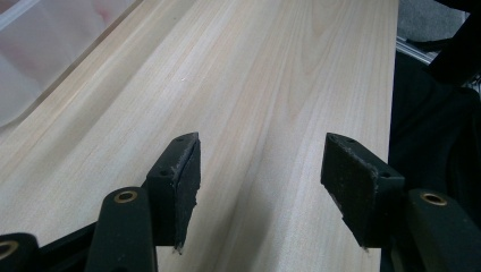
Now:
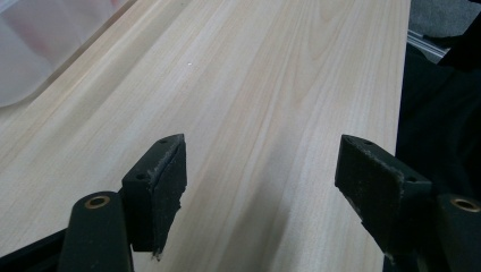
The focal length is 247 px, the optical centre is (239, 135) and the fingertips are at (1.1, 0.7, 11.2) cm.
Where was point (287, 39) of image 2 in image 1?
[281, 53]
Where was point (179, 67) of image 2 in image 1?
[173, 83]
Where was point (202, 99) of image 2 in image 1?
[197, 117]
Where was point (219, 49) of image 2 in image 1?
[213, 64]
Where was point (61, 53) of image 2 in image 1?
[51, 73]
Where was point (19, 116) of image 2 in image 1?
[6, 139]
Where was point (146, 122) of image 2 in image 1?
[141, 143]
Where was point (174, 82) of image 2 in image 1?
[168, 99]
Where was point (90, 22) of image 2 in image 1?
[81, 39]
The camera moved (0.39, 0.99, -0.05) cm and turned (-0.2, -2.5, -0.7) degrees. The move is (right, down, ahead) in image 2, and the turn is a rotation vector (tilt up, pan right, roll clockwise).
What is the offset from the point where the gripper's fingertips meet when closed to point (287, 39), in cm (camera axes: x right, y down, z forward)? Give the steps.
In image 1: (281, 53)
Lens distortion: small
Corrected for the turn = (281, 53) rotated by (0.2, 2.5, 0.7) degrees = (293, 52)
Disparity in y = 52 − 39 = 13 px
Pixels from centre = 52 − 135 = -83 px
Depth = (focal length × move down − pixels from centre × move ahead) ÷ disparity = (247 × 0.99 − (-83) × (-0.05)) ÷ 13 = (244.53 − 4.15) ÷ 13 = 240.38 ÷ 13 = 18.5 cm
Right of the camera ≈ 3.7 cm
Down from the camera ≈ -7.3 cm
Offset = (right, down, depth) − fingertips = (3.7, -7.3, 18.5) − (1.1, 0.7, 11.2) = (2.6, -8.0, 7.3) cm
Is that point where the fingertips would close? no
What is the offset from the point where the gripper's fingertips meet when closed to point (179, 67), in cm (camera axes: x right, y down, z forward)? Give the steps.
In image 1: (173, 83)
Lens distortion: small
Corrected for the turn = (173, 83) rotated by (0.2, 2.5, 0.7) degrees = (185, 82)
Disparity in y = 82 − 67 = 15 px
Pixels from centre = 82 − 135 = -53 px
Depth = (focal length × move down − pixels from centre × move ahead) ÷ disparity = (247 × 0.99 − (-53) × (-0.05)) ÷ 15 = (244.53 − 2.65) ÷ 15 = 241.88 ÷ 15 = 16.1 cm
Right of the camera = (x − centre x) × depth ÷ focal length = (179 − 239) × 16.1 ÷ 247 = -3.9 cm
Down from the camera = (y − centre y) × depth ÷ focal length = (67 − 135) × 16.1 ÷ 247 = -4.4 cm
Offset = (right, down, depth) − fingertips = (-3.9, -4.4, 16.1) − (1.1, 0.7, 11.2) = (-5.0, -5.1, 4.9) cm
Is that point where the fingertips would close? no
